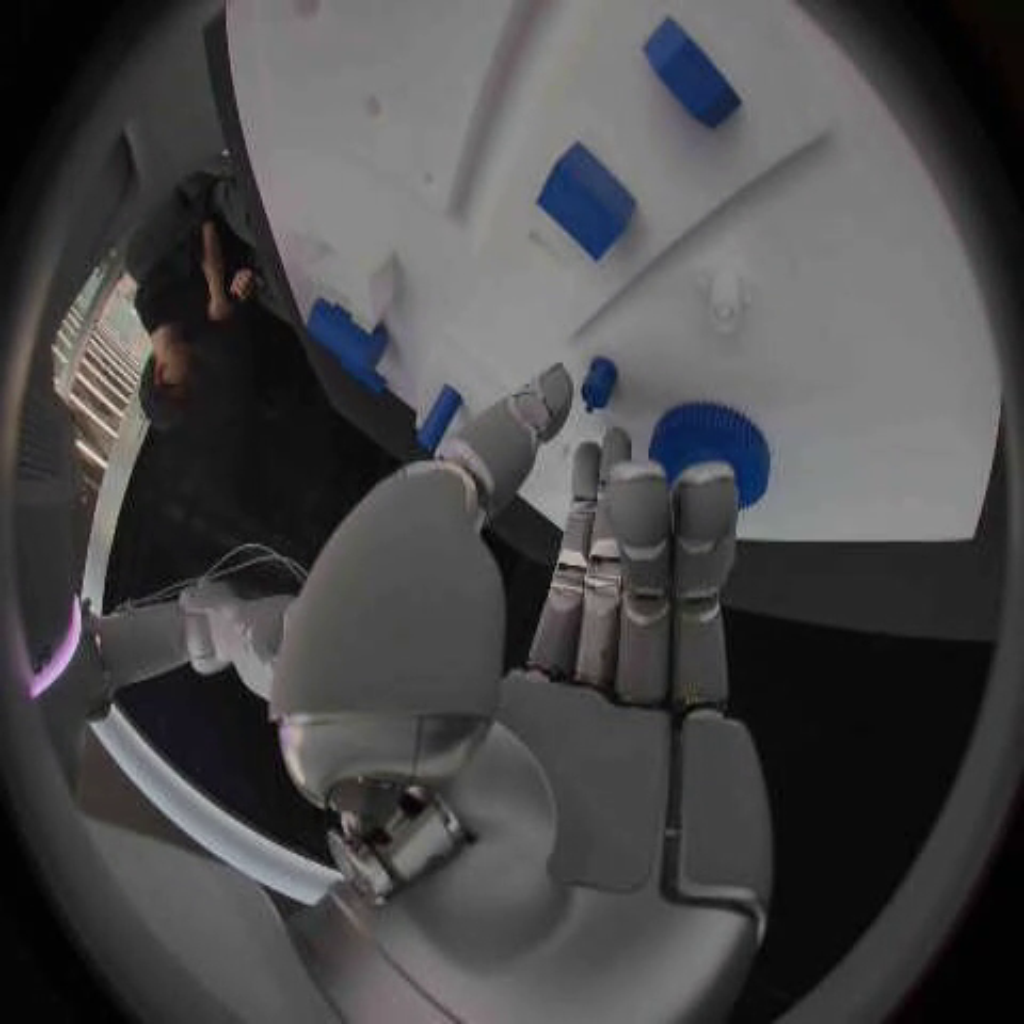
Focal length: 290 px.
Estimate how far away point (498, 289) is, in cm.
11.6
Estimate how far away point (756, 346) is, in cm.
7.6
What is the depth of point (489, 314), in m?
0.133
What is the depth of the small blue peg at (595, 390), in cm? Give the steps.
Actual size ≈ 2.0 cm
Edges: (587, 408), (610, 362)
Apparent size = √((610 − 587)² + (408 − 362)²) = 51 px
Distance from the camera = focal length × actual size ÷ apparent size = 290 × 2.0 ÷ 51 = 11.4 cm
